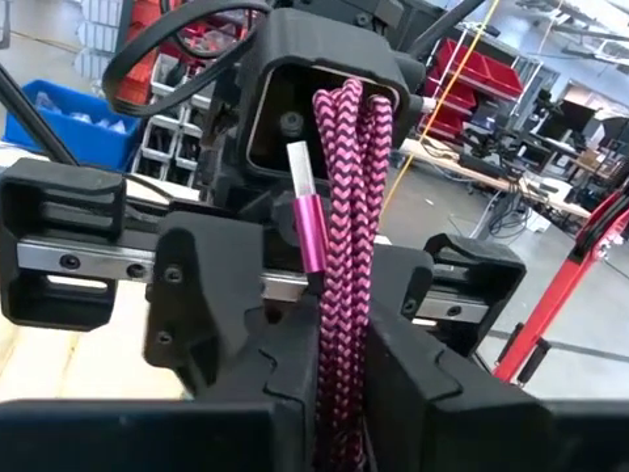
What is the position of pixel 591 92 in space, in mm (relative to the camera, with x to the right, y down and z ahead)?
(3085, -1602, 4889)

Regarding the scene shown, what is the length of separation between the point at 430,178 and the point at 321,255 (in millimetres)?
5476

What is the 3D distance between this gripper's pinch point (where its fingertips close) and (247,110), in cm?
7.3

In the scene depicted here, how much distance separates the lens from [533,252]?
428.0cm

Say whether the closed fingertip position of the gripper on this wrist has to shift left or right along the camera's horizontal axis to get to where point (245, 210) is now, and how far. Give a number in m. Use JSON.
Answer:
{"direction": "left", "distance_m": 0.030}

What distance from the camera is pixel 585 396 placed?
2383 mm

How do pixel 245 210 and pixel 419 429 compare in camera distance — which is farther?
pixel 245 210

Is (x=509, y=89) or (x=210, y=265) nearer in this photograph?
(x=210, y=265)

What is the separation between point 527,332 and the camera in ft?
1.187

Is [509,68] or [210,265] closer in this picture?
[210,265]

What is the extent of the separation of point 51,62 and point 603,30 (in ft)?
18.170

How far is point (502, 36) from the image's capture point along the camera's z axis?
16.804ft

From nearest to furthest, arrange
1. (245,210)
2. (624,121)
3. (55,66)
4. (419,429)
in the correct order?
(419,429) < (245,210) < (55,66) < (624,121)

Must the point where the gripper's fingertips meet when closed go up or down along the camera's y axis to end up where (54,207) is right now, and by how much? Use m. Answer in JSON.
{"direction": "up", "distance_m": 0.029}

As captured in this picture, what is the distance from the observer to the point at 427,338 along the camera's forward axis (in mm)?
78

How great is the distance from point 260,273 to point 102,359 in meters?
0.330

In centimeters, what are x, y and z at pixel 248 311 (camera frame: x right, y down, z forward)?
(-1.8, 2.1, 11.5)

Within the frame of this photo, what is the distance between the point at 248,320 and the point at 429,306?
0.081 meters

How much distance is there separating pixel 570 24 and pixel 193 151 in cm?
484.7

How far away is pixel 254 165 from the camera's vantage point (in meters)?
0.148

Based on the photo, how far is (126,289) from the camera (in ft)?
1.545

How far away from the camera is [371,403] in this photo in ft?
0.283

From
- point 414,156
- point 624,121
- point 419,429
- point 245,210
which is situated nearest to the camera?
point 419,429

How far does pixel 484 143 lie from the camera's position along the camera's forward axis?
266.7 centimetres

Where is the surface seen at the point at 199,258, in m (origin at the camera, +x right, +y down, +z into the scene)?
(-0.032, 0.006, 0.117)

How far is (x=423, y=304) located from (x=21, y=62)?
3.848 metres

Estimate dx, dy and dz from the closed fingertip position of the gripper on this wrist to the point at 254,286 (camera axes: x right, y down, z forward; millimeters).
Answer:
(-21, -5, 10)
